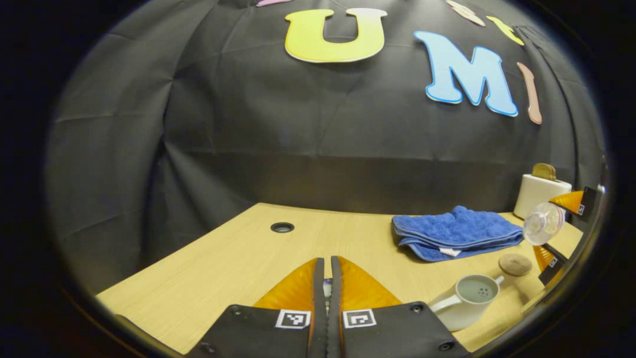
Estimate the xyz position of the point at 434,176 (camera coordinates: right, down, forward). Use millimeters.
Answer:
(330, -6, 463)

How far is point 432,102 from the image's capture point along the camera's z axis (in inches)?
16.61

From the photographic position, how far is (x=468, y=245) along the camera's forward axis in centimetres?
27.2

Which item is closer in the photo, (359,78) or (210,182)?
(359,78)

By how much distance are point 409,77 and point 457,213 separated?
448mm

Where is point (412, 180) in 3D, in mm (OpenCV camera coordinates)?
(265, 5, 482)

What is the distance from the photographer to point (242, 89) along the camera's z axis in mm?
494

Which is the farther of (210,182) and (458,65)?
(210,182)

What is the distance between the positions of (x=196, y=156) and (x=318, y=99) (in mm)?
474

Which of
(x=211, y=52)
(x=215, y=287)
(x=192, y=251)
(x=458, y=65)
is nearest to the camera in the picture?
(x=215, y=287)

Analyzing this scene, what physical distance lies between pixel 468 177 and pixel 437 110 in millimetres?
246

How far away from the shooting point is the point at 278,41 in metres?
0.45

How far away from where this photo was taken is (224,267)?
26.4 cm

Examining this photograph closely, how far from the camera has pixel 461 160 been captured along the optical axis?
0.43 m

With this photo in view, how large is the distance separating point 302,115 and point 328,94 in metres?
0.10

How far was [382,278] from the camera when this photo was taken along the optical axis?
0.26 m

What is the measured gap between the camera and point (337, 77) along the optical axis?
1.508ft
